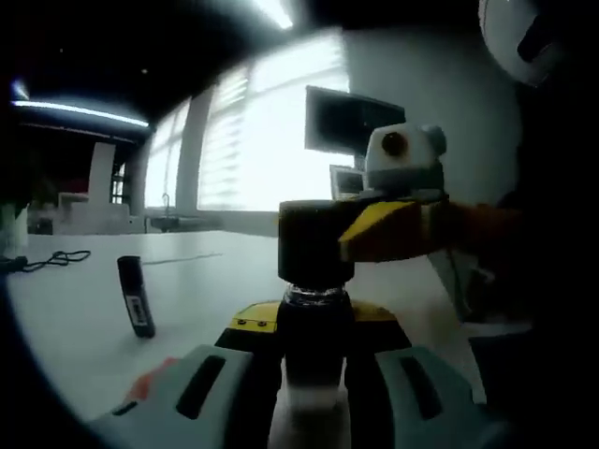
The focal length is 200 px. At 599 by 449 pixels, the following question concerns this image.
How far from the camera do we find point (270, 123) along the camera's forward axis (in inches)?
64.62

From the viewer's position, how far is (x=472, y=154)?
33.56 inches

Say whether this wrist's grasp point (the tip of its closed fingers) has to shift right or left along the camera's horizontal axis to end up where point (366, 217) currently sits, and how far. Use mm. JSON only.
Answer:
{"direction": "right", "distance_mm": 29}

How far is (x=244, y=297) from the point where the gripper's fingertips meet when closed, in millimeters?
217

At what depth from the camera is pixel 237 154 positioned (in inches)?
71.73

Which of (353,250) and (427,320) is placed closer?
(353,250)

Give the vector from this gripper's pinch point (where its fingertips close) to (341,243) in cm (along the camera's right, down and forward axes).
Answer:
(1.6, -4.1, -5.1)

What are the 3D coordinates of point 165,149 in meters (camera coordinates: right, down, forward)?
(-2.432, -1.183, 2.666)

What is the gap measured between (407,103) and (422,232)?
1.385 meters

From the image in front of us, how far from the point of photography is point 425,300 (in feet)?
0.826

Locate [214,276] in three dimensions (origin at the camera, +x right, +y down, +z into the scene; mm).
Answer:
(-196, 127, 385)

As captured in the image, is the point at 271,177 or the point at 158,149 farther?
the point at 158,149

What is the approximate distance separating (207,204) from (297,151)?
1.227m

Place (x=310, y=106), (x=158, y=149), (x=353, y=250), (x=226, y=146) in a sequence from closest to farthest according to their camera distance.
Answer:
(x=353, y=250) < (x=310, y=106) < (x=226, y=146) < (x=158, y=149)

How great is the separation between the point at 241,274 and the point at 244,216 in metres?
1.424

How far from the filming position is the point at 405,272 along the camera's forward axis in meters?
0.408

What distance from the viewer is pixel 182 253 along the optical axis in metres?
0.523

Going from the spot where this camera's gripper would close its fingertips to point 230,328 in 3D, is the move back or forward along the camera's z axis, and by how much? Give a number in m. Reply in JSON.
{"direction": "back", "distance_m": 0.047}

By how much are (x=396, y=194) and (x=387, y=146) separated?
0.046 m

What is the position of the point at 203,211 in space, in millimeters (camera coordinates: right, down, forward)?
(-1171, -66, 2071)

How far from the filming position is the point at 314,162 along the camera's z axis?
1443 mm

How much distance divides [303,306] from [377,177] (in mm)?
147

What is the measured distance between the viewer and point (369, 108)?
37.10 inches

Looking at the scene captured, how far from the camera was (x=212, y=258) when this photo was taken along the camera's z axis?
0.514m

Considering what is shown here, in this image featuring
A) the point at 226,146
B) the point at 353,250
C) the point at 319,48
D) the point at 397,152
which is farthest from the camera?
the point at 226,146

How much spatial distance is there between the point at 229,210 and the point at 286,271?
192.7 cm

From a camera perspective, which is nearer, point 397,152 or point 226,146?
point 397,152
